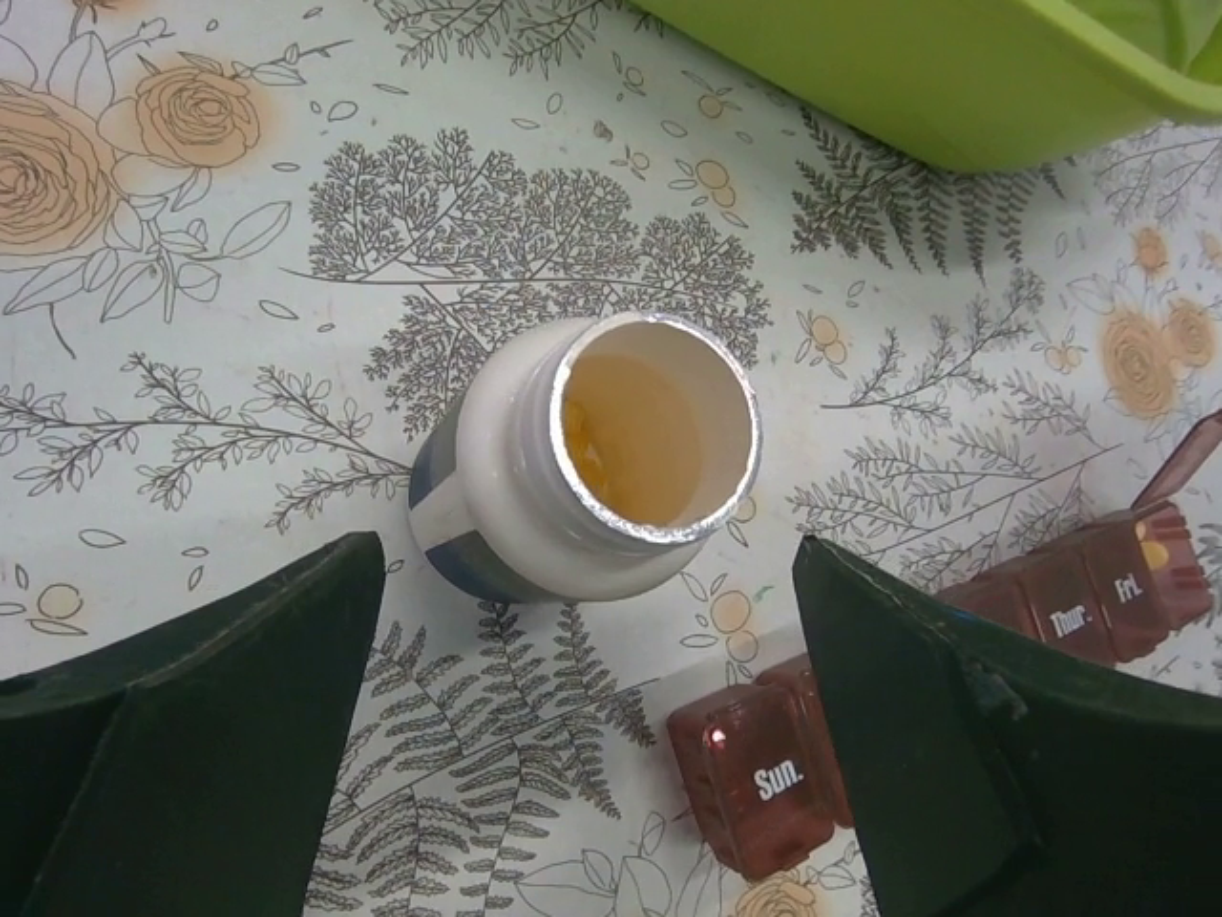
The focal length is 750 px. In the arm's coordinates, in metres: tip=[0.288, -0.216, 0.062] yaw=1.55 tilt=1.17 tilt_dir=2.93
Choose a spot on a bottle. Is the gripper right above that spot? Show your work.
Bottle: at (613, 438)
Where the gripper would land: (589, 556)
Gap right in the picture ≈ -0.006 m (measured in the arm's xy plane; from this camera angle, the point appears right of the landing spot)
Gap up in the picture ≈ 0.017 m
Picture right, in the arm's axes = (cos(yaw), sin(yaw)) = (cos(1.55), sin(1.55)) = (0.021, 1.000)
Picture up, in the arm's axes = (-sin(yaw), cos(yaw)) = (-1.000, 0.021)
Move = gap right · picture right + gap up · picture up = -0.006 · (0.021, 1.000) + 0.017 · (-1.000, 0.021) = (-0.017, -0.006) m
Target = tip + move = (0.288, -0.216) + (-0.017, -0.006) = (0.271, -0.222) m
Distance to move = √((-0.017)² + (-0.006)²) = 0.018 m
Lined up (within 0.02 m)? 0.018 < 0.02, so yes
